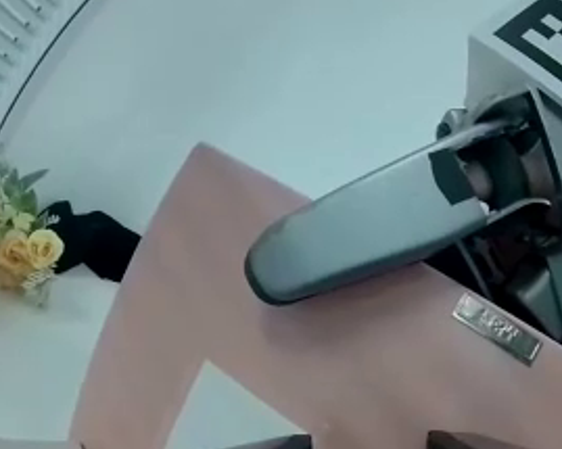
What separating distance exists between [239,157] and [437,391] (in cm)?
65.4

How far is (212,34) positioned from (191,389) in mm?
748

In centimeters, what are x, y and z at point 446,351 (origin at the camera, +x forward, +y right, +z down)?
(9.2, 5.5, 4.4)

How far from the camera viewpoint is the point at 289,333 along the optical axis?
0.385 ft

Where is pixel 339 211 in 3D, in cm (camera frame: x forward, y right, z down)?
(9.7, 1.8, -0.4)

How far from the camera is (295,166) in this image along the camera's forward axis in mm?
700

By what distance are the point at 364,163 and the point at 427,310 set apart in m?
0.65

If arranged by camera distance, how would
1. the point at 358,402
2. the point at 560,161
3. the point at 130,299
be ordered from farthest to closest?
the point at 130,299
the point at 358,402
the point at 560,161

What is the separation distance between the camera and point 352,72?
0.70 metres

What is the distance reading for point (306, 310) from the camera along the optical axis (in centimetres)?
11.7

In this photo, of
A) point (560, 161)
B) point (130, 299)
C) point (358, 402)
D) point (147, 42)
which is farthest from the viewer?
point (147, 42)

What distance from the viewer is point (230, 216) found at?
14.4 cm

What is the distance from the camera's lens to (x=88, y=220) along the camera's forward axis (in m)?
0.60

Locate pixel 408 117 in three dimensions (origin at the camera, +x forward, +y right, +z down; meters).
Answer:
(0.712, 0.292, -0.267)

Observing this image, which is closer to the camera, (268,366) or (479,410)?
(479,410)

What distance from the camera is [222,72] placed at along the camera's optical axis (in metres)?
0.69

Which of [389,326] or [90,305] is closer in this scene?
[389,326]

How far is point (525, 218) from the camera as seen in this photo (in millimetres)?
98

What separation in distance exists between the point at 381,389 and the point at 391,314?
0.098 feet

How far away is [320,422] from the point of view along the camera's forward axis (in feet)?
0.35

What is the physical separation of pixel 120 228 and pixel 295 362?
24.02 inches

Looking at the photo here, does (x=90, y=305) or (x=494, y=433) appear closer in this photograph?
(x=494, y=433)

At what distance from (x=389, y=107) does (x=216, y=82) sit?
390 millimetres
